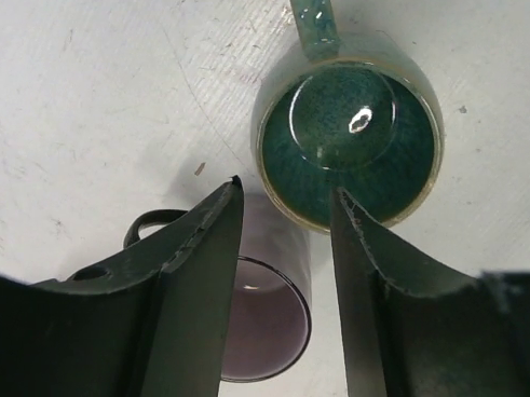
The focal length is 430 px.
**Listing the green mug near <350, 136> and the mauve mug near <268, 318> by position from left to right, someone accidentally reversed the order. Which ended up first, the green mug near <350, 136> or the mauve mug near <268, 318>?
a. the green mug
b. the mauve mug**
a. the green mug

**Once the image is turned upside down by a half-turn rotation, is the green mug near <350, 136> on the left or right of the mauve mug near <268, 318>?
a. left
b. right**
a. left

